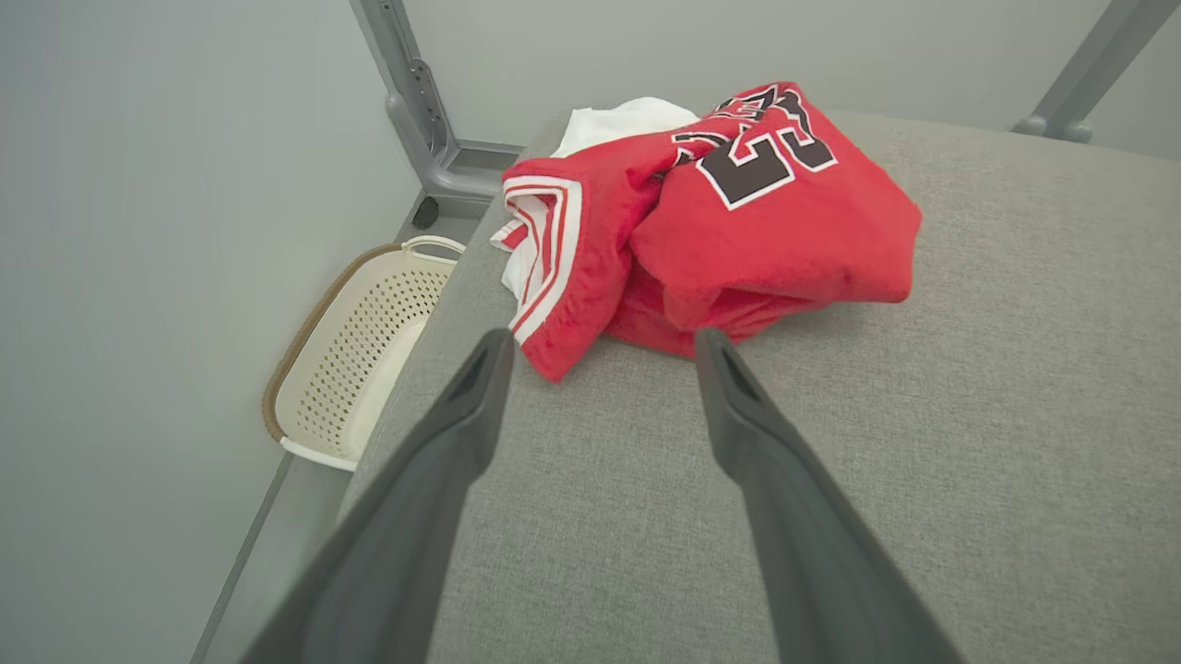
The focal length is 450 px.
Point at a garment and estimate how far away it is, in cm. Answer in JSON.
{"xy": [723, 222], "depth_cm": 22.2}
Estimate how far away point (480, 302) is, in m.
0.334
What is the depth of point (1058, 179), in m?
0.350
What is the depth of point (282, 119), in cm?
51.5
